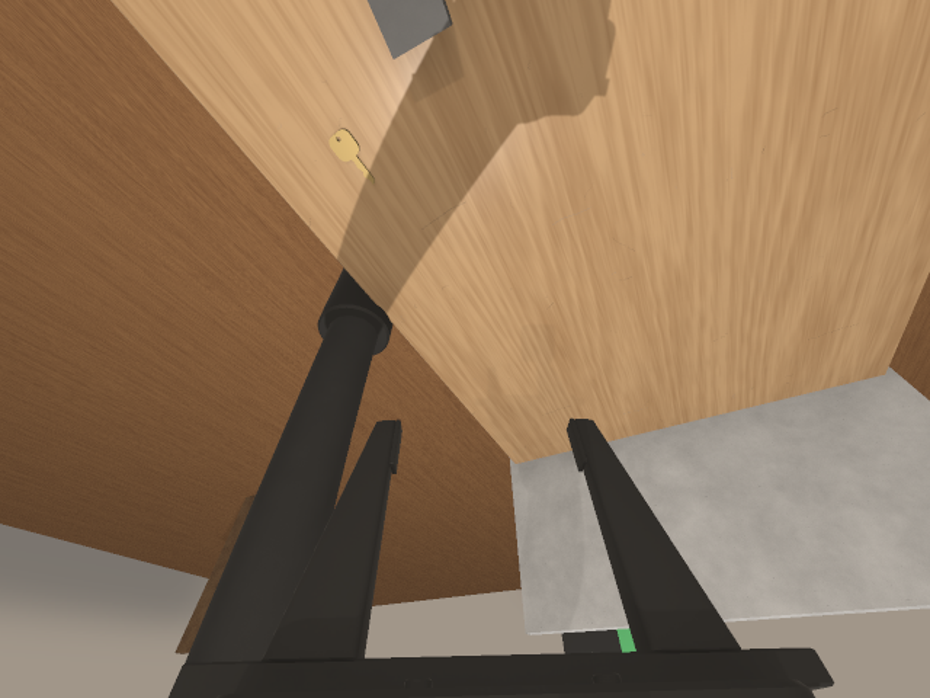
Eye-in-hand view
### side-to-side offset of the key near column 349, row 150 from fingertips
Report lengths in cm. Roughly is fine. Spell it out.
Left by eleven centimetres.

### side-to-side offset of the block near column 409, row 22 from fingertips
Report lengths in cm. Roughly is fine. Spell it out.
Left by four centimetres.

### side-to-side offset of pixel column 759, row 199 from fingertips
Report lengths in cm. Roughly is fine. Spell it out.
Right by twenty-nine centimetres.

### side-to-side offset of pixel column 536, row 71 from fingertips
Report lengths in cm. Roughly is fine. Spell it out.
Right by six centimetres.

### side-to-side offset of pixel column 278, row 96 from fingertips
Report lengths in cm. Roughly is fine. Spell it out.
Left by sixteen centimetres.

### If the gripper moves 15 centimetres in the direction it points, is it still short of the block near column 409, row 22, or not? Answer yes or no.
Yes.

